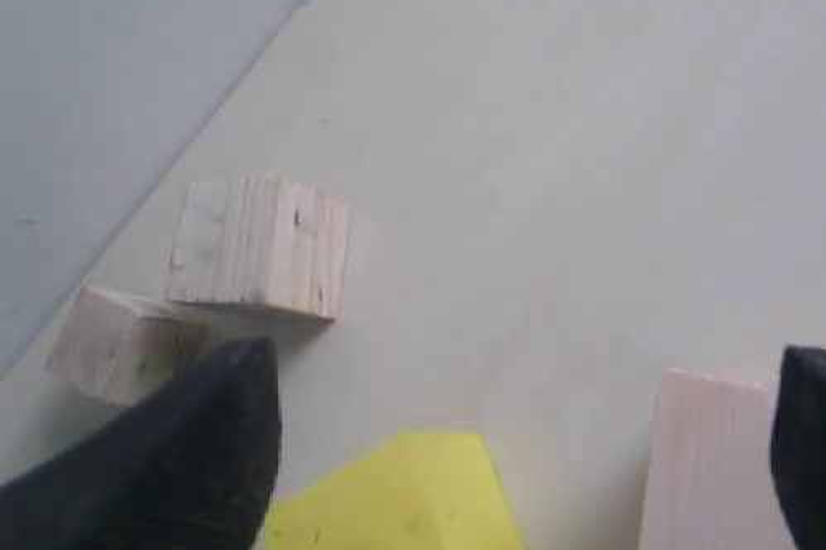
Q: how far are the fingertips from the yellow cube at (406,535) (cm)? Answer in JSON.
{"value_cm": 15.4}

Does the small wood cube at (262,242) appear on the left or right relative to the tool tip? Answer in JSON.
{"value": "left"}

Say the depth of the small wood cube at (262,242). Use cm. Answer in JSON.
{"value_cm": 31.8}

